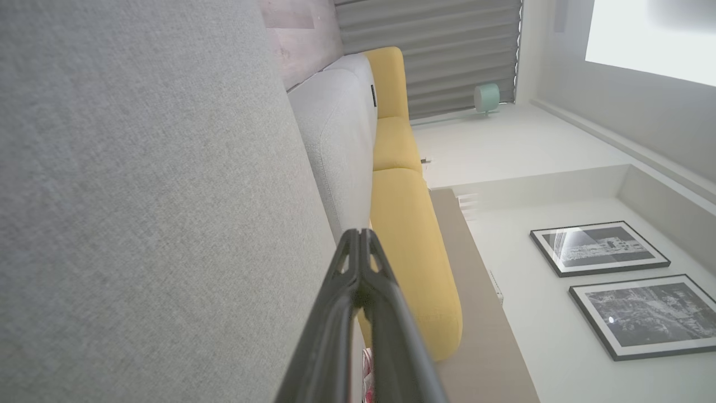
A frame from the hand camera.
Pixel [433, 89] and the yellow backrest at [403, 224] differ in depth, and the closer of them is the yellow backrest at [403, 224].
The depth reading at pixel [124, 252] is 131 millimetres.
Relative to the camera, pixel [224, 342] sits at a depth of 188 millimetres.
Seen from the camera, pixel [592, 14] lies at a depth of 2285 millimetres.
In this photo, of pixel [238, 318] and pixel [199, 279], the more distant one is pixel [238, 318].
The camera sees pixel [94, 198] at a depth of 120 millimetres.
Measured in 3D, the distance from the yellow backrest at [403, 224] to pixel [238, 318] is 1112 millimetres.
